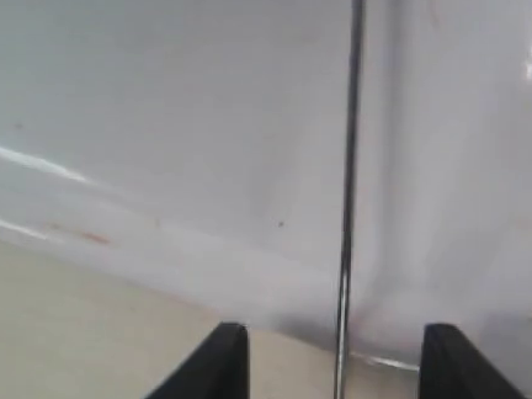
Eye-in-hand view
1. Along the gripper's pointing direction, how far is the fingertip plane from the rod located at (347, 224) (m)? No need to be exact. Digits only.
0.02
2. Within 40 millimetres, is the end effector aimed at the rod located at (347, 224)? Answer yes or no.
Yes.
